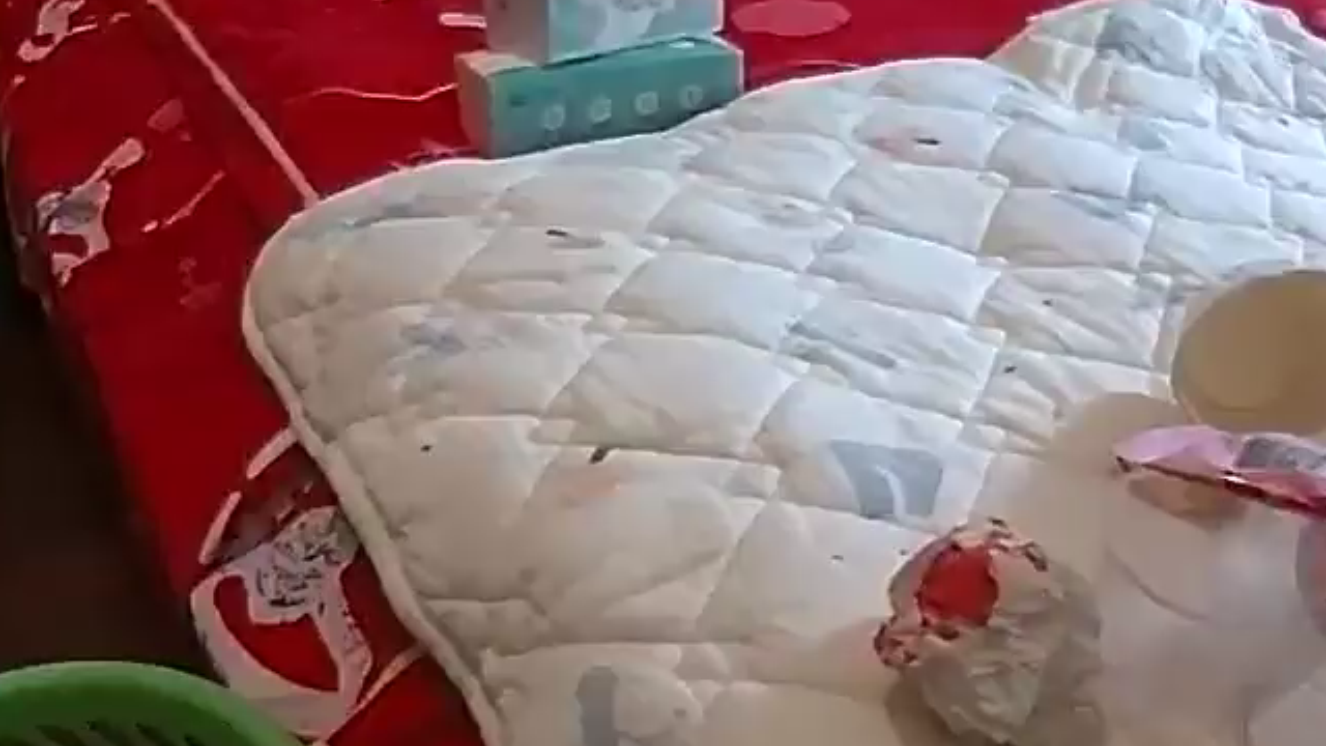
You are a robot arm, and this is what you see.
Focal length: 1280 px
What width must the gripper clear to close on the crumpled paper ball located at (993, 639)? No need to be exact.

0.06 meters.

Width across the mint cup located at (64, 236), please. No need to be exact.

This image doesn't seem to have a mint cup in it.

